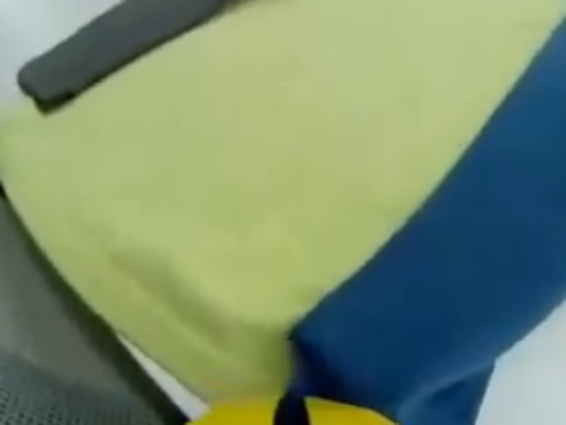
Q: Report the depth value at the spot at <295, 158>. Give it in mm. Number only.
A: 197
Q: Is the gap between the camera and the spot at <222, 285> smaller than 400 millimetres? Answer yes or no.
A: Yes
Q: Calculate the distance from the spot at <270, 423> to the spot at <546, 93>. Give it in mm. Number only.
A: 215
